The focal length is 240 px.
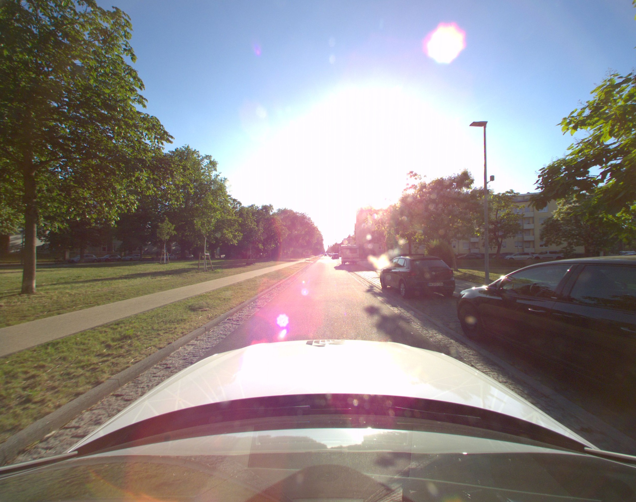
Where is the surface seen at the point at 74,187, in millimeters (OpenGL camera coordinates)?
(-8484, 2118, -8153)

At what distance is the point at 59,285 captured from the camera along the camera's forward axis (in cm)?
1010

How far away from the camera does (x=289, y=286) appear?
1167 centimetres

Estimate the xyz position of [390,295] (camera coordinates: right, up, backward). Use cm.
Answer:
(247, -167, -868)

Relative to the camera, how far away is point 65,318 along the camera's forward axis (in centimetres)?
519

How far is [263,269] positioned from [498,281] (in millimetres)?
19631

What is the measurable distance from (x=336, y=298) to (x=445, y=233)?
1102 cm

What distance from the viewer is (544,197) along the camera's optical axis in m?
7.54

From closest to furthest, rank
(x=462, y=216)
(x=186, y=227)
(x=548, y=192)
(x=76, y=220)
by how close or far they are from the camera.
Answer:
1. (x=548, y=192)
2. (x=76, y=220)
3. (x=462, y=216)
4. (x=186, y=227)

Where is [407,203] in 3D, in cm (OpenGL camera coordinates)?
(535, 286, -1498)

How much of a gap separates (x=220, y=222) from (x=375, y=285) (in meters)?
40.1

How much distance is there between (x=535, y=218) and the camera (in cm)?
5587

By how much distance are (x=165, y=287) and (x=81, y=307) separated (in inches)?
141

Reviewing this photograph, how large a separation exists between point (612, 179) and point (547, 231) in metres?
41.5

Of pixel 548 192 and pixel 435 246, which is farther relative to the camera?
pixel 435 246

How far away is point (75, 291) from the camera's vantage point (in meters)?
7.81

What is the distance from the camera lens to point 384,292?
9738 mm

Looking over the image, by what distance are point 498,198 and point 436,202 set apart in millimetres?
30397

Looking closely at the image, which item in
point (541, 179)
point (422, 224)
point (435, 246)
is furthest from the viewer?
point (435, 246)

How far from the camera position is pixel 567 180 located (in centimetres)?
694

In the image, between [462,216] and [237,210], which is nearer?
[462,216]

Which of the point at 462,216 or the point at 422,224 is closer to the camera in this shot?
the point at 462,216

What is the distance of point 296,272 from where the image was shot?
20266mm
